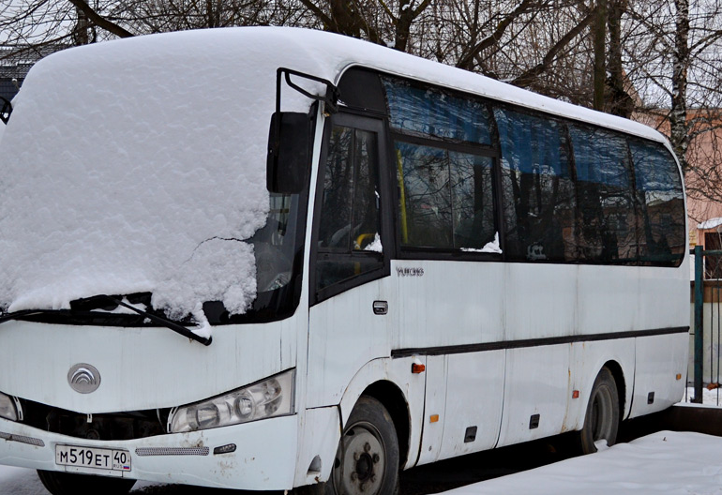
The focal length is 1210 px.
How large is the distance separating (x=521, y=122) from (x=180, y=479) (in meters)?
4.79

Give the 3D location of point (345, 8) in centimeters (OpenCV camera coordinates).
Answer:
(-21, -318, 1616)

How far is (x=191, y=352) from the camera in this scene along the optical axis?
678 centimetres

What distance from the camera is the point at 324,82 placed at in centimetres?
729

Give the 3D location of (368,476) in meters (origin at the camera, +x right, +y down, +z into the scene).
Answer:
(0.05, 1.47, 7.74)

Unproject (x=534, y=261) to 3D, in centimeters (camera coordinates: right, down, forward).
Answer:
(144, 11, 1011)

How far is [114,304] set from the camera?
692cm

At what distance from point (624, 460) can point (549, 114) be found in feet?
10.1

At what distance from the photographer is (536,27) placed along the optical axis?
19.3m

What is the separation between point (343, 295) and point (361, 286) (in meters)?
0.23

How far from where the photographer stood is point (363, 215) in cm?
766

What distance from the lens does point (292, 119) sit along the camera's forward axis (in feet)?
22.2

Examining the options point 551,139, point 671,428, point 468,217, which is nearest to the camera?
point 468,217

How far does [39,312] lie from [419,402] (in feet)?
8.75

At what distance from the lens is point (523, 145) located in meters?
10.2

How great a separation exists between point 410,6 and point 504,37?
2.90 metres

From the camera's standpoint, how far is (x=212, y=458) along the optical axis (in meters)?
6.74

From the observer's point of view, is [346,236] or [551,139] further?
[551,139]

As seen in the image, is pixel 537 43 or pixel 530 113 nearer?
pixel 530 113

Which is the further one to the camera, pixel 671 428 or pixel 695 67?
pixel 695 67

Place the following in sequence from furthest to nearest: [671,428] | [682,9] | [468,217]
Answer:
[682,9] > [671,428] > [468,217]

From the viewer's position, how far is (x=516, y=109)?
1015 cm

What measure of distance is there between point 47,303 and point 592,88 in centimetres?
1451
